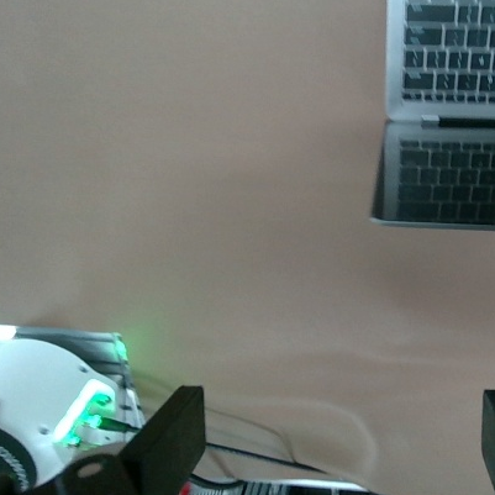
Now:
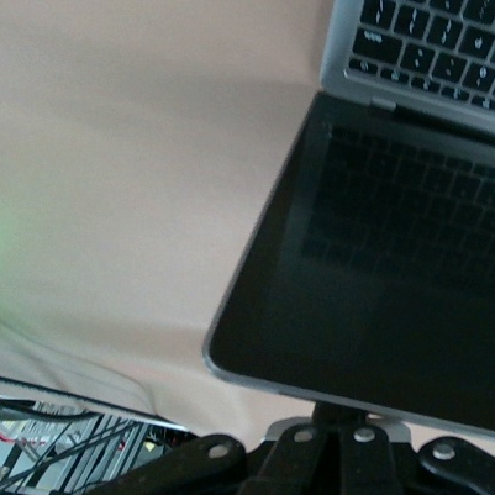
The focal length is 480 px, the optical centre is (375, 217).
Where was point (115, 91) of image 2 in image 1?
[254, 158]
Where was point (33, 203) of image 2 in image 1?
[198, 262]
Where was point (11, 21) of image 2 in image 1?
[191, 127]
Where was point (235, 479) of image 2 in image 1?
on the gripper
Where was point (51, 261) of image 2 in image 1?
[208, 313]
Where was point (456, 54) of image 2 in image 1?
[469, 73]
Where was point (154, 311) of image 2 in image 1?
[287, 344]
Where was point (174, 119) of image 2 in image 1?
[293, 167]
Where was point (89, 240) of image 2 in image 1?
[236, 285]
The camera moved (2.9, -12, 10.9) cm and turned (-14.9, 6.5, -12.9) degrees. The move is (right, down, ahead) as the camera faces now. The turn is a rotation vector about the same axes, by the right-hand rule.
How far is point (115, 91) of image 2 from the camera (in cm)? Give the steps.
Match in image 1: (254, 158)
Lens distortion: small
With the camera's turn undone = (254, 158) rotated by (14.9, -6.5, 12.9) degrees = (216, -16)
Parallax in y = -16 − 91 = -107 px
Pixels from centre = -16 − 217 = -233 px
Depth = (focal length × move down − pixels from centre × move ahead) / parallax = (480 × (-12) − (-233) × 10.9) / (-107) = (-5760 − (-2539.7)) / (-107) = -3220.3 / (-107) = 30.1 cm
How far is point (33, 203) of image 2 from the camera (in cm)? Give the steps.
Match in image 1: (198, 262)
Lens distortion: small
With the camera's turn undone = (198, 262) rotated by (14.9, -6.5, 12.9) degrees = (137, 86)
Parallax in y = 86 − 203 = -117 px
Pixels from centre = 86 − 217 = -131 px
Depth = (focal length × move down − pixels from centre × move ahead) / parallax = (480 × (-12) − (-131) × 10.9) / (-117) = (-5760 − (-1427.9)) / (-117) = -4332.1 / (-117) = 37.0 cm
